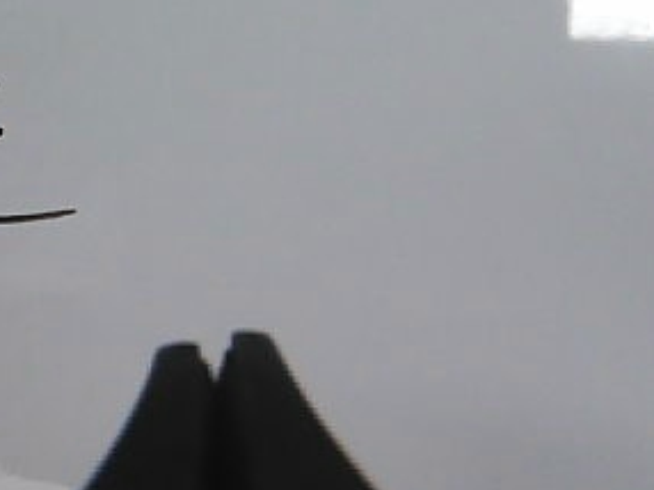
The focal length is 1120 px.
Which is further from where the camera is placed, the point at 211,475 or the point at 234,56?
the point at 234,56

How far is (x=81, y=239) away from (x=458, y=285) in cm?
12.1

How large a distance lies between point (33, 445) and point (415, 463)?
0.12 metres

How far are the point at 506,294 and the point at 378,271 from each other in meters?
0.04

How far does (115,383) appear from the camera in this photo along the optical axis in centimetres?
33.3

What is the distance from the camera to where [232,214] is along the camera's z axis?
1.103 ft

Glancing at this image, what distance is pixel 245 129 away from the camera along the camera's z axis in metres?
0.34

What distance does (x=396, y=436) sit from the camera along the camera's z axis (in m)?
0.30

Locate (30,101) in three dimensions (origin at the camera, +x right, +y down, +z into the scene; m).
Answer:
(-0.101, -0.048, 0.373)

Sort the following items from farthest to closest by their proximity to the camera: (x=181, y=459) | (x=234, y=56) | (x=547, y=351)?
(x=234, y=56) > (x=547, y=351) > (x=181, y=459)

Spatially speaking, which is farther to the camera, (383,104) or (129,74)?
(129,74)

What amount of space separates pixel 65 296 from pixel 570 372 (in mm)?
152

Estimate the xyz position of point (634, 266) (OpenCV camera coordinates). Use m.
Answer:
(0.077, 0.005, 0.296)

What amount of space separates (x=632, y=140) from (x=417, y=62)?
0.211 feet

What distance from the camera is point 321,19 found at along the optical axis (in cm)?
34.4

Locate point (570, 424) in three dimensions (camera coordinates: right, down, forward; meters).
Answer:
(0.059, 0.043, 0.291)

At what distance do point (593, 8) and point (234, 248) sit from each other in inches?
4.83

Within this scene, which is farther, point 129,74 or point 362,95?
point 129,74

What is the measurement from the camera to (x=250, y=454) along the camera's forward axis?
92 mm

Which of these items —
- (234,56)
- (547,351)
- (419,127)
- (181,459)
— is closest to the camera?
(181,459)

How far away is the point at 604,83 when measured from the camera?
310mm

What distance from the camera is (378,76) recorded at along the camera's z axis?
1.091 feet

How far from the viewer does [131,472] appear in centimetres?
8.8
